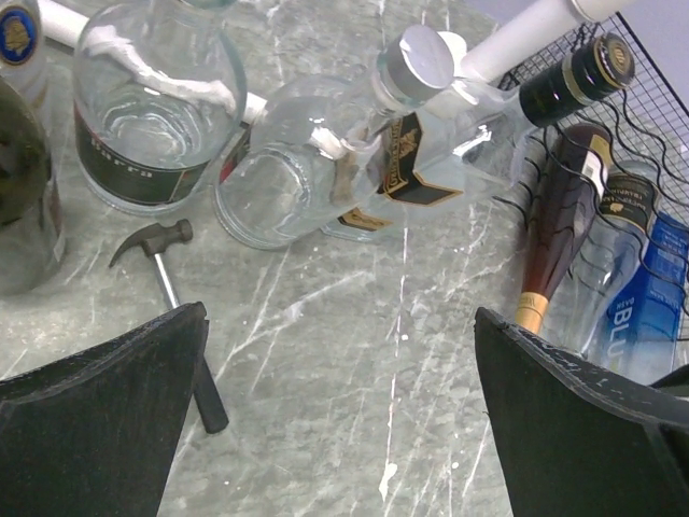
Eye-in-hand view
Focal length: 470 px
Prompt: With scissors working down from the picture's top, which of the hammer near x=158, y=236 or the blue label near x=15, y=37 do they reach first?
Response: the blue label

Prompt: If the camera image were accidentally flipped horizontally once, which side of the gripper would the blue label near x=15, y=37 be on, right or left?
Response: right

Prompt: In a mirror-image copy of the picture, is the hammer near x=158, y=236 farther right than the blue label near x=15, y=37?
Response: no

Prompt: If I push the hammer near x=158, y=236 from its left side, will it move toward the centre or away from the centre of the photo?
Response: toward the centre

